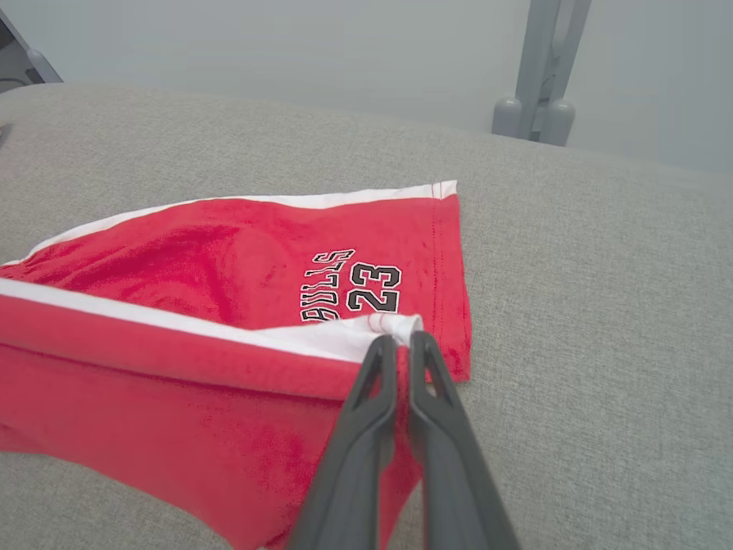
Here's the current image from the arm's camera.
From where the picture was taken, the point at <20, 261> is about 28.2 centimeters away.
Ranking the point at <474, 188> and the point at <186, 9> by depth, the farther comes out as the point at <186, 9>.
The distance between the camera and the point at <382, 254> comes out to 25.7 centimeters.
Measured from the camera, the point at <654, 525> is 15.8 centimeters away.
